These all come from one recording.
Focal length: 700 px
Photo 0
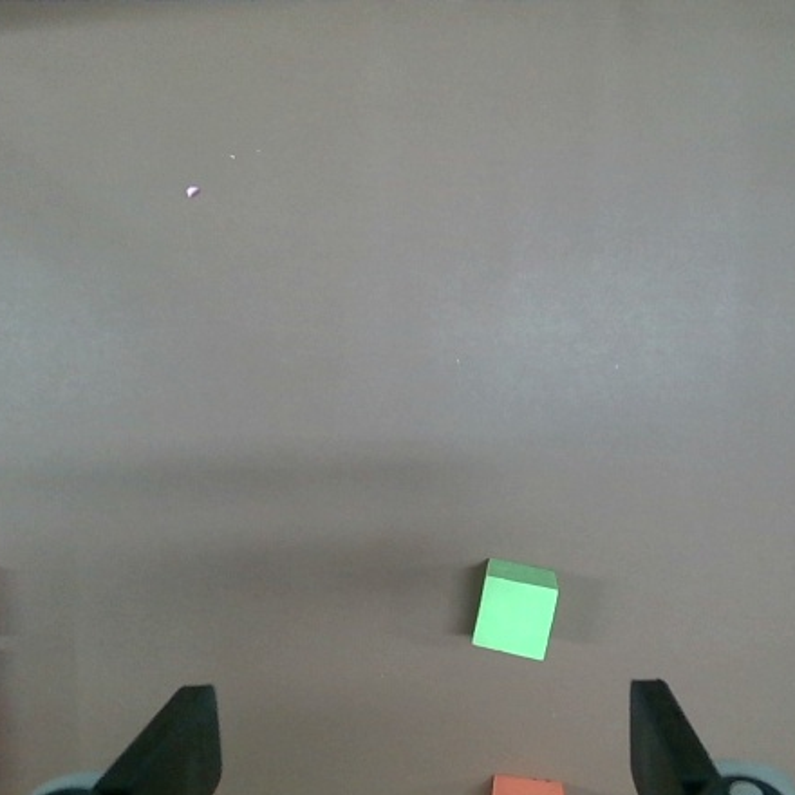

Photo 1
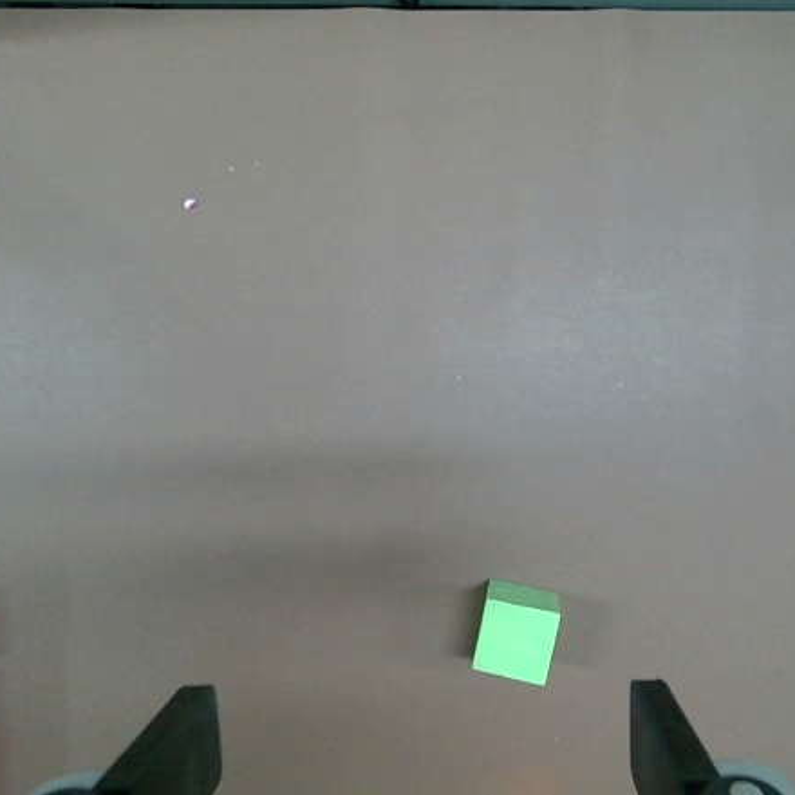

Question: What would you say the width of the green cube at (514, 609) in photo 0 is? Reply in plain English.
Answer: The physical width of the green cube at (514, 609) in photo 0 comes out to 0.063 m.

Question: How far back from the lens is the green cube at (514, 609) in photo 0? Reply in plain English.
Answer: The green cube at (514, 609) in photo 0 is at a depth of 0.567 m.

